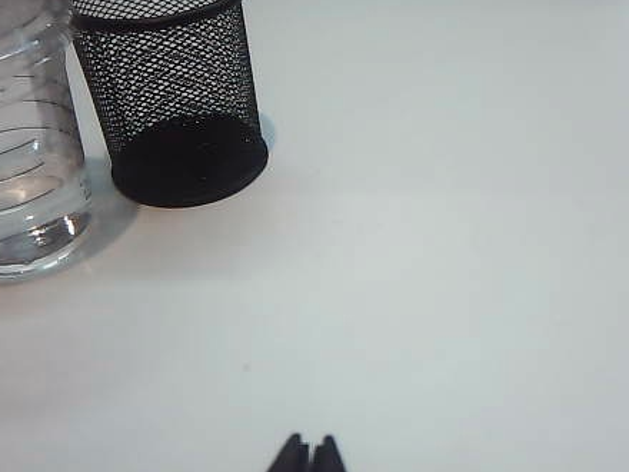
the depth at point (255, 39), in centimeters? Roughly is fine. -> 49 centimeters
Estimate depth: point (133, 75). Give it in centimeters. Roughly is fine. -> 29 centimeters
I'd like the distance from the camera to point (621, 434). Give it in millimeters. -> 222 millimeters
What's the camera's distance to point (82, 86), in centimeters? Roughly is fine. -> 44 centimeters
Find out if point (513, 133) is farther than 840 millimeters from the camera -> no
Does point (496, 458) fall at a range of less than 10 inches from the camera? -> yes
